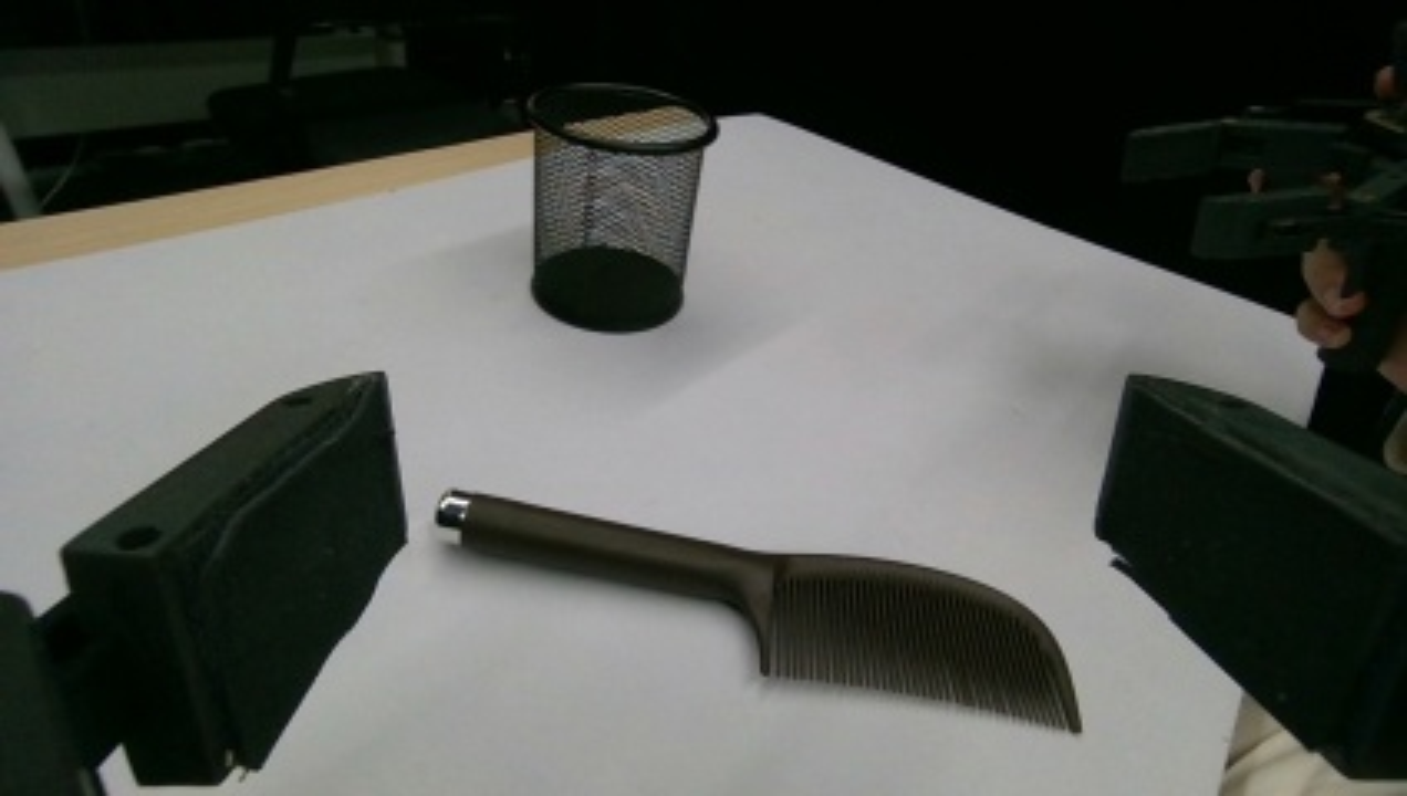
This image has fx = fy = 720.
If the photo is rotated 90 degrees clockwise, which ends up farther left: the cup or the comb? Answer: the comb
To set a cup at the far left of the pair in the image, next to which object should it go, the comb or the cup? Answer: the cup
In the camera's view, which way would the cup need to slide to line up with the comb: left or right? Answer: right
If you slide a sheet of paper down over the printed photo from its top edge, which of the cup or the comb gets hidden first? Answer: the cup
